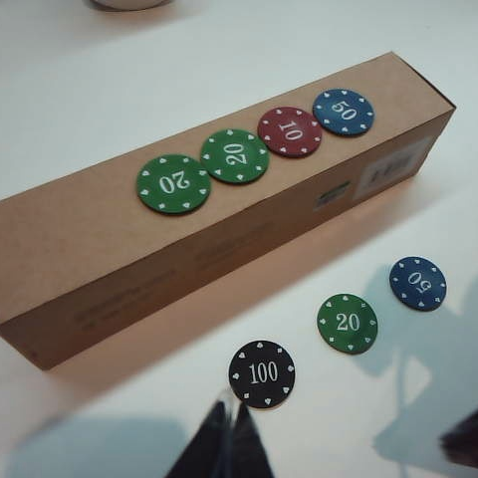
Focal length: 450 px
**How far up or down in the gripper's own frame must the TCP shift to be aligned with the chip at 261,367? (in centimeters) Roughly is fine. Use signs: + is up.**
-11

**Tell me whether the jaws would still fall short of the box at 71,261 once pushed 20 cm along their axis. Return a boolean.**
False

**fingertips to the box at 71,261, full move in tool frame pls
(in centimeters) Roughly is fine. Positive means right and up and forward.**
[-9, -3, 12]

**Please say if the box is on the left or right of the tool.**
left

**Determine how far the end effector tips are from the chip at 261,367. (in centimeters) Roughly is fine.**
17

